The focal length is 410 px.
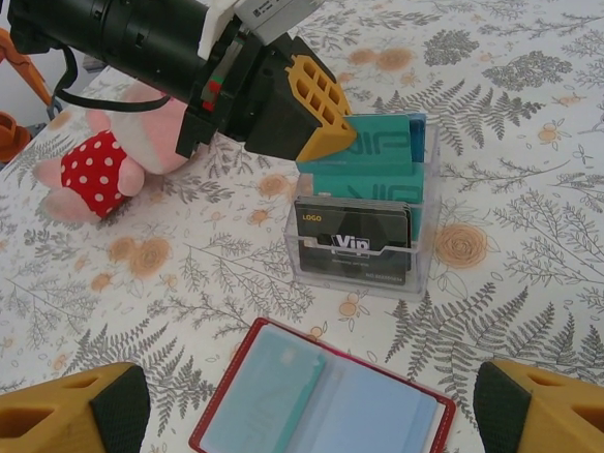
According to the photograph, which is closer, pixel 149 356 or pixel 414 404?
pixel 414 404

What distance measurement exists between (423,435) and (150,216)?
0.341 m

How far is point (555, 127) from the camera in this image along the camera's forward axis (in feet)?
1.123

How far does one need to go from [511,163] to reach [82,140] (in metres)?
0.546

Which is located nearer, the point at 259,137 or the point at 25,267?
the point at 259,137

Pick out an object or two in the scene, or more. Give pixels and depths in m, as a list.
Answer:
- pockets (376, 421): 0.255 m

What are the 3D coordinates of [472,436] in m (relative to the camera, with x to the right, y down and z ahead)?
(0.103, 0.127, 0.240)

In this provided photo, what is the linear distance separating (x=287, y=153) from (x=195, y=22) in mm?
90

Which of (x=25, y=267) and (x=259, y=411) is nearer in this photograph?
(x=259, y=411)

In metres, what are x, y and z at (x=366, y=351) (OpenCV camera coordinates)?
(0.046, 0.089, 0.290)

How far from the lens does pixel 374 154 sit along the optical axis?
0.976 ft

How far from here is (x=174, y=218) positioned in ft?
1.408

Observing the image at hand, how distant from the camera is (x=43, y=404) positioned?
0.233 ft

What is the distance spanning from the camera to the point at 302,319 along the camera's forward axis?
320 mm

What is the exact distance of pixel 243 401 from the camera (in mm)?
290

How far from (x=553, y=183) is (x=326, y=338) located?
0.706 feet

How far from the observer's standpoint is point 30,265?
463 millimetres

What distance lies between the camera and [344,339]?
11.81 inches
